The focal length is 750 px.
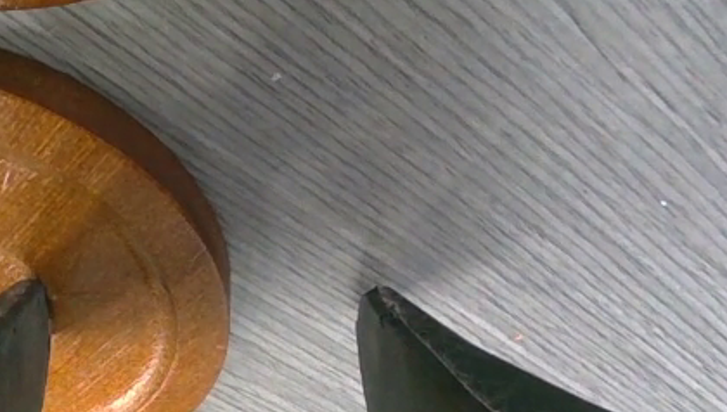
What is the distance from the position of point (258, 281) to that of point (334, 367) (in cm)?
3.2

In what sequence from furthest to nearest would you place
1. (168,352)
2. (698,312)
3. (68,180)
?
1. (698,312)
2. (168,352)
3. (68,180)

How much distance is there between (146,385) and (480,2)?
98 mm

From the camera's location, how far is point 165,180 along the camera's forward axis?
122 millimetres

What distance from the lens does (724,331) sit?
0.172 m

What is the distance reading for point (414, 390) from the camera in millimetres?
111

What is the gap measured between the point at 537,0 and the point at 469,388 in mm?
59

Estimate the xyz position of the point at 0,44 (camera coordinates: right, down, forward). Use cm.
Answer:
(-5.7, -2.6, 11.1)

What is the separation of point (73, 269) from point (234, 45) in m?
0.052

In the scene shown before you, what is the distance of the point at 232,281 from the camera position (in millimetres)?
149

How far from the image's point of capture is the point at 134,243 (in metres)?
0.127

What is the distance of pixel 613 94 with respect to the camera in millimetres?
131

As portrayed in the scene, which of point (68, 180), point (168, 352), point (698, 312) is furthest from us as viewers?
point (698, 312)

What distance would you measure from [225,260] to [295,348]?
0.114 feet

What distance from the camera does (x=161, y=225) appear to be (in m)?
0.124

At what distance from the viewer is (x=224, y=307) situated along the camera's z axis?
13.7cm

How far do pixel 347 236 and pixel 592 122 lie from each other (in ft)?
0.153

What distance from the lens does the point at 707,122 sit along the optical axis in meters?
0.136

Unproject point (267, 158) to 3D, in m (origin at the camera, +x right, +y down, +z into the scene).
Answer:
(-0.017, -0.008, 0.131)

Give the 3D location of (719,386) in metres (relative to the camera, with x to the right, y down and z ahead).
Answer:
(0.078, 0.041, 0.185)

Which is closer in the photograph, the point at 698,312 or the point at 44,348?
the point at 44,348

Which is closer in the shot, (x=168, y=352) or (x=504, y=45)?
(x=504, y=45)
